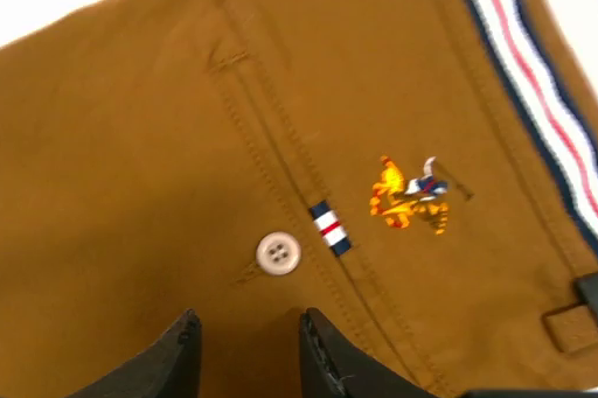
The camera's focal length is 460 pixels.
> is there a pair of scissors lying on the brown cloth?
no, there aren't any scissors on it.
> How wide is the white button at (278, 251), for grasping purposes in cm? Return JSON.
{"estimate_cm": 1.5}
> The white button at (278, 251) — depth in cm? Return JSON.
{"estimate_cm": 15.5}
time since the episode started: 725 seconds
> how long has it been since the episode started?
725 seconds
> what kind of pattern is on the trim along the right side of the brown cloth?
navy, white and red stripes
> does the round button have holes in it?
yes, it does
